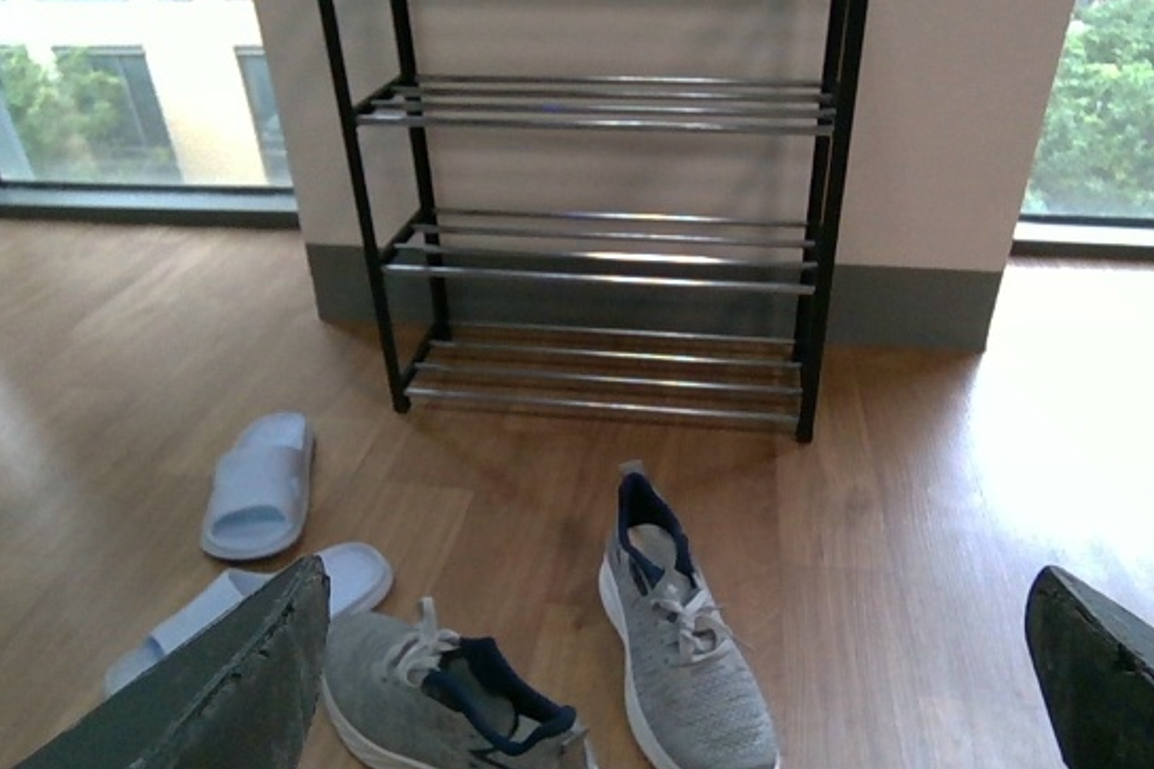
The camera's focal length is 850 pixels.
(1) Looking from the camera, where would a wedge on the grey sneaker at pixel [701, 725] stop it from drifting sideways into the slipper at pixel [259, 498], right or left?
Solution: Left.
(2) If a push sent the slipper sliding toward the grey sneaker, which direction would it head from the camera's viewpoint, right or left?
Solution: Right.
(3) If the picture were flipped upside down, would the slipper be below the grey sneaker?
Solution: Yes.
